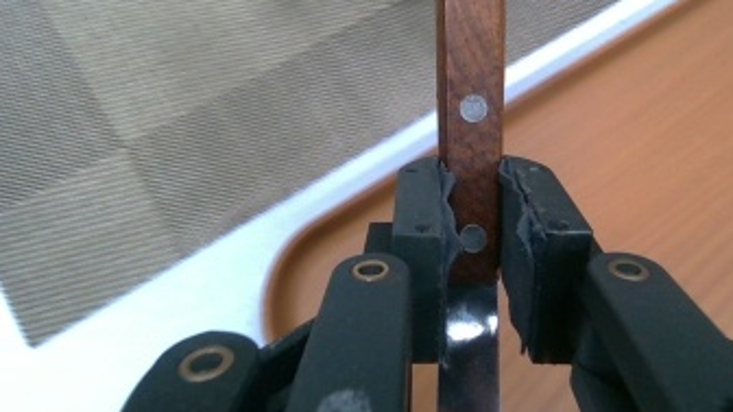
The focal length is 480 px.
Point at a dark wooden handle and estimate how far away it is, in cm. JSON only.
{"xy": [476, 171], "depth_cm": 9.8}
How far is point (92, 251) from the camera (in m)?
0.170
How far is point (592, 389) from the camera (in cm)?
7.3
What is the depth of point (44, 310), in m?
0.163
